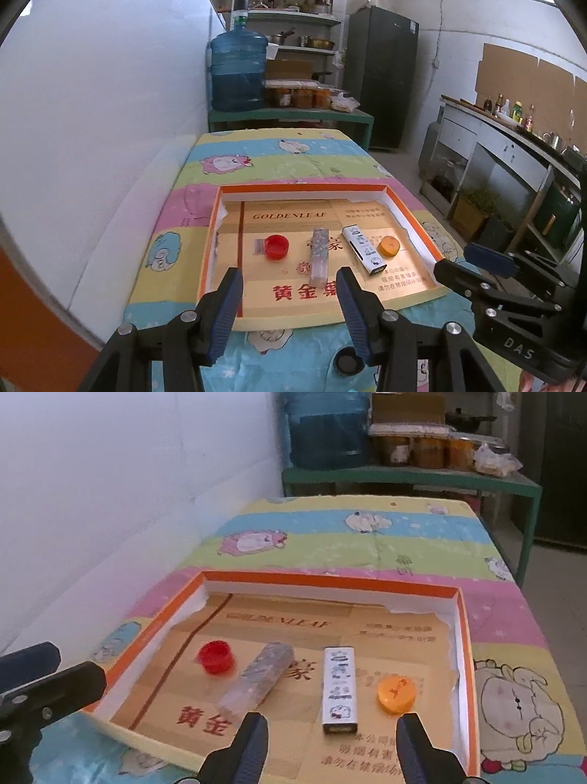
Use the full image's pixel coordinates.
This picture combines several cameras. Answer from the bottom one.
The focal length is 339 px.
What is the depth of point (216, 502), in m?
0.609
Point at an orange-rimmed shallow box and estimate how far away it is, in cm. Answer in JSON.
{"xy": [469, 675], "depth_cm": 23.6}
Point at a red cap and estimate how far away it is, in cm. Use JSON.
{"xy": [216, 657], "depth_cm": 28.5}
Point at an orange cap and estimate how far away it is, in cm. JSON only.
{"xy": [397, 695], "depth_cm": 24.6}
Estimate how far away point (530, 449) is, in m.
1.526
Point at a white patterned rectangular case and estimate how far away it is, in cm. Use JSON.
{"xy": [339, 689], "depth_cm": 25.2}
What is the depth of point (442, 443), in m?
0.894
